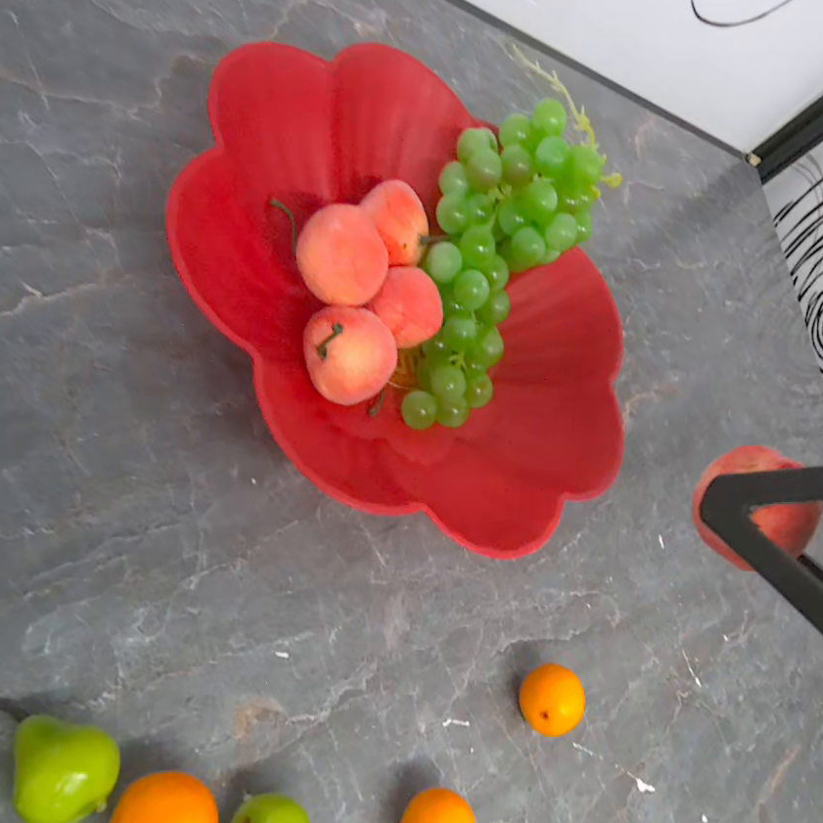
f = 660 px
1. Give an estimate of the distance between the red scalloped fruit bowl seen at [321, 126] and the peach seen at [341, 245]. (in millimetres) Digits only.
83
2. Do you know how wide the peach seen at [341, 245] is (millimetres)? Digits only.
39
